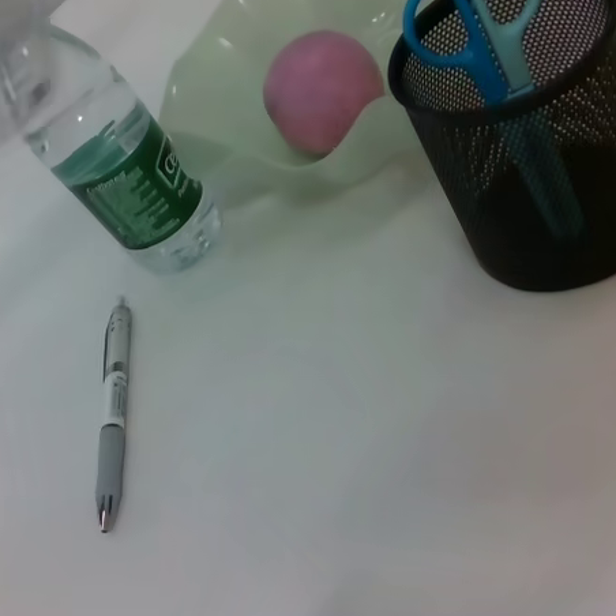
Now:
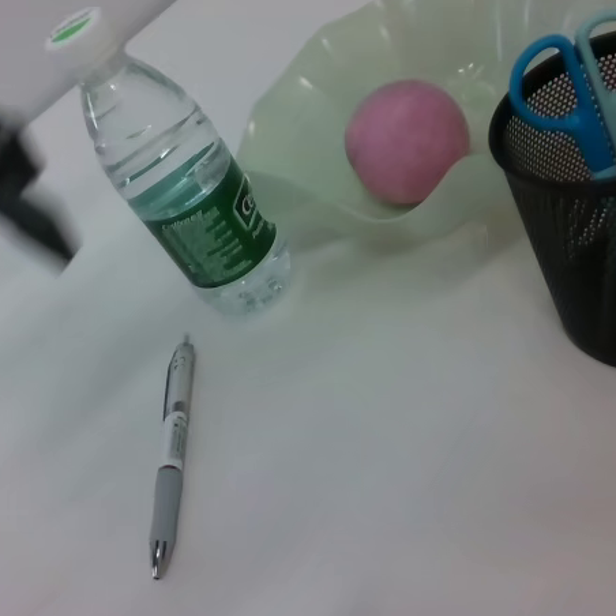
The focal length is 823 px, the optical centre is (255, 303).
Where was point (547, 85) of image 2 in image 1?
[439, 24]
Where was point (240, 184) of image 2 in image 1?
[161, 143]
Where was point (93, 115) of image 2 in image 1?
[8, 84]
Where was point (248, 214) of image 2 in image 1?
[172, 173]
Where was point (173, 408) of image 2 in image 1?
[112, 368]
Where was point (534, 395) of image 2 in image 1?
[452, 324]
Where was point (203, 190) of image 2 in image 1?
[125, 151]
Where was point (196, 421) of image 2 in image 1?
[136, 378]
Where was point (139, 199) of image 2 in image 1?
[62, 166]
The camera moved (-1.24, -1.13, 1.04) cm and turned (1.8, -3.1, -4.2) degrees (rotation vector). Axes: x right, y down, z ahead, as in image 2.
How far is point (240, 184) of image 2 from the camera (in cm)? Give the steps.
Same point in image 1: (161, 143)
Lens distortion: small
Without the rotation = (161, 143) rotated by (-1.8, 3.1, 4.2) degrees = (217, 166)
Shift in x = 217 - 240 = -23 px
Pixels from centre = 217 - 255 = -38 px
Depth = (focal length · move right - pixels from centre · move ahead) / shift = (823 · (-1.24) - (-38) · 1.04) / (-23) = (-1020.52 - (-39.52)) / (-23) = -981 / (-23) = 42.7 cm
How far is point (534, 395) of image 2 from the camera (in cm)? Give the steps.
Same point in image 1: (452, 324)
Lens distortion: small
Without the rotation = (452, 324) rotated by (-1.8, 3.1, 4.2) degrees = (497, 367)
Shift in x = 497 - 534 = -37 px
Pixels from centre = 497 - 255 = 242 px
Depth = (focal length · move right - pixels from centre · move ahead) / shift = (823 · (-1.24) - 242 · 1.04) / (-37) = (-1020.52 - 251.68) / (-37) = -1272.2 / (-37) = 34.4 cm
